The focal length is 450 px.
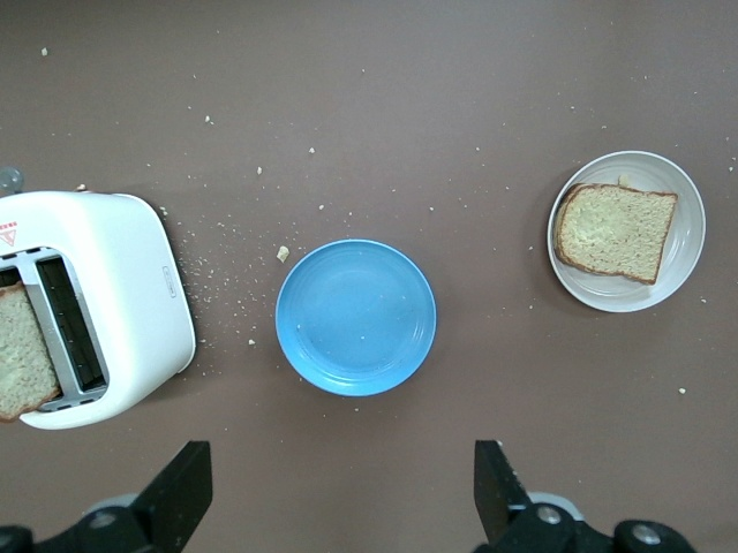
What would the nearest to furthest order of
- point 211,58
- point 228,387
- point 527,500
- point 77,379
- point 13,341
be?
point 527,500
point 13,341
point 77,379
point 211,58
point 228,387

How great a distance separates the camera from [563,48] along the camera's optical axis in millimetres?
535

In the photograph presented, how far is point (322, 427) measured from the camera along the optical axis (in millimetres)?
594

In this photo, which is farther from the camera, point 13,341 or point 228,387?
point 228,387

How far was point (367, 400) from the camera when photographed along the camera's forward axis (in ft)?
1.934

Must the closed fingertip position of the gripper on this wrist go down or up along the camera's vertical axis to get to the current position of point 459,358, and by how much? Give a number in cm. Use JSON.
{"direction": "down", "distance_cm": 3.9}

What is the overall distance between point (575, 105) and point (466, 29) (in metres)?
0.162

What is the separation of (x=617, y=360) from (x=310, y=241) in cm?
43.1

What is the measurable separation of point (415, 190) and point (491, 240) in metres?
0.115

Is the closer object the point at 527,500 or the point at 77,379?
the point at 527,500

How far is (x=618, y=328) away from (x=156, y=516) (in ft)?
1.979

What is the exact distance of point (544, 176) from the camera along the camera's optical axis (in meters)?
0.555

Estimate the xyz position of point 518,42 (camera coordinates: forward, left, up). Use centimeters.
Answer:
(53.3, -17.5, 28.8)

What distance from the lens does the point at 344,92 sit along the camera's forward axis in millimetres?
536

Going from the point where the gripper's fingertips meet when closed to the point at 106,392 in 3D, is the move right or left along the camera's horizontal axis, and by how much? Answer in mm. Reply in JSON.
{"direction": "left", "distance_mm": 237}

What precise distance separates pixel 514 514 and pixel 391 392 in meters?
0.486

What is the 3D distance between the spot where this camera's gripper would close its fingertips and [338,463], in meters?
0.475

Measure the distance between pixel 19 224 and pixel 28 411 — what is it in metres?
0.164

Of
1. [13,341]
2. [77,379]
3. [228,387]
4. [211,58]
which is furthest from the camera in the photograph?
[228,387]

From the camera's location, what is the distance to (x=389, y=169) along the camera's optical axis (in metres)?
0.550

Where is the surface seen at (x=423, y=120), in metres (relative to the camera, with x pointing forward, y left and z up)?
(0.543, -0.062, 0.196)

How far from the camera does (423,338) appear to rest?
0.563 metres

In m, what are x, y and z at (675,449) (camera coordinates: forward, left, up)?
(0.606, -0.414, -0.231)

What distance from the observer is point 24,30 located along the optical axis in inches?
20.41

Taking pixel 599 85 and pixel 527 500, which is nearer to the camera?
pixel 527 500

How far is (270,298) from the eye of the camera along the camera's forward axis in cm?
56.8

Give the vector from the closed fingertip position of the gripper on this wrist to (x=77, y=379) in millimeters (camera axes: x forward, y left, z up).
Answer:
(254, 269, -31)
